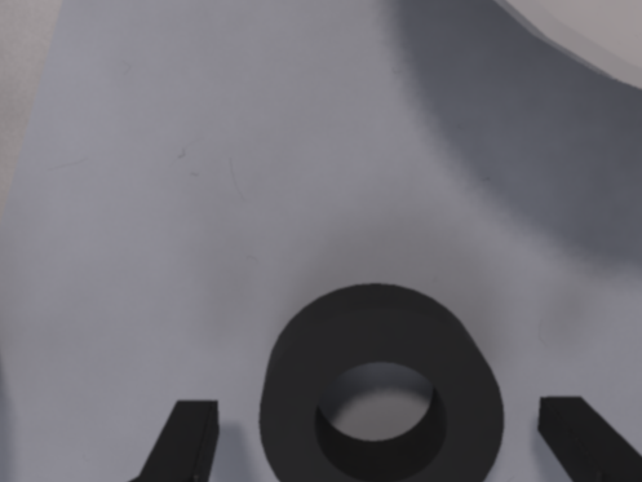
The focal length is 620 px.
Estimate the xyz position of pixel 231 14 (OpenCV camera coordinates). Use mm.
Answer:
(-22, -55, 146)

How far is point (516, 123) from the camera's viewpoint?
15.3 centimetres

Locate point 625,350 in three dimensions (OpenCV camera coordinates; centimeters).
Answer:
(8.0, 2.9, 16.7)

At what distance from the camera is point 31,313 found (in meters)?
0.165

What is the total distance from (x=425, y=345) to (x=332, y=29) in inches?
3.09

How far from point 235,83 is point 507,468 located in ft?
0.418

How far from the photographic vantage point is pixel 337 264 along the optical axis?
0.530ft

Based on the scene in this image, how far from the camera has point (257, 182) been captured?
0.156m

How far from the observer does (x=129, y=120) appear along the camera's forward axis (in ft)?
0.500

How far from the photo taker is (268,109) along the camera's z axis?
0.498 feet

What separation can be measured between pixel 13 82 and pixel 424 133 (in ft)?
0.343

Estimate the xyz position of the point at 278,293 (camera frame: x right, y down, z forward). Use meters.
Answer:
(-0.011, 0.014, 0.163)

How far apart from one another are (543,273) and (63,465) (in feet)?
0.468

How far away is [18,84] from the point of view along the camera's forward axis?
0.152 meters

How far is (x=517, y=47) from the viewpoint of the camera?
149mm

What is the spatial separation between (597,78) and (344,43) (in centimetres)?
6.2

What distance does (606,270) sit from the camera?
0.532ft

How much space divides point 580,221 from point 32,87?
0.468 ft
